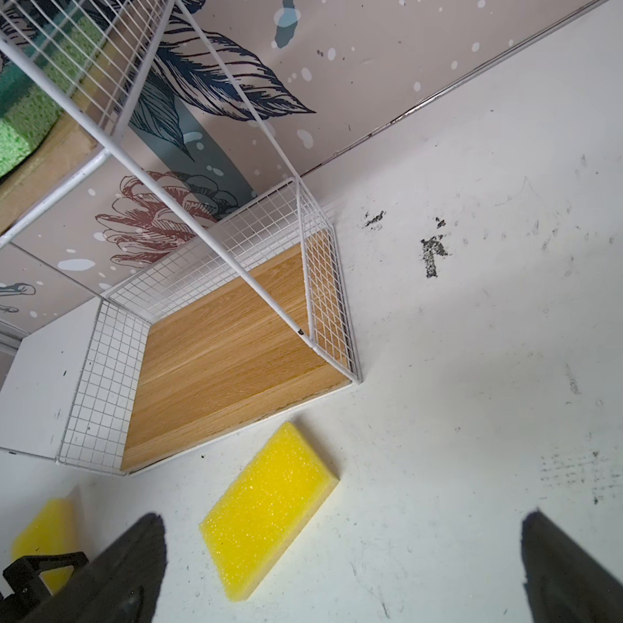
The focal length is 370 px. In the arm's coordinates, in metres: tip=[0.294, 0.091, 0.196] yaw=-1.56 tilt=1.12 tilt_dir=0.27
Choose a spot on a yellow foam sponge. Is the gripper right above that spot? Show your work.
Yellow foam sponge: at (274, 497)
Spot straight below the gripper: (474, 561)
Gap right in the image ≈ -0.146 m
Gap up in the image ≈ 0.044 m
Image right, in the arm's axes = (cos(yaw), sin(yaw)) = (cos(-1.56), sin(-1.56)) = (0.011, -1.000)
Image up, in the arm's axes = (-sin(yaw), cos(yaw)) = (1.000, 0.011)
Move = gap right × image right + gap up × image up = -0.146 × (0.011, -1.000) + 0.044 × (1.000, 0.011) = (0.042, 0.146) m
New position = tip + move = (0.294, 0.091) + (0.042, 0.146) = (0.336, 0.237) m
Length of the move = √(0.042² + 0.146²) = 0.152 m
Lined up (within 0.02 m)? 0.152 ≥ 0.02, so no
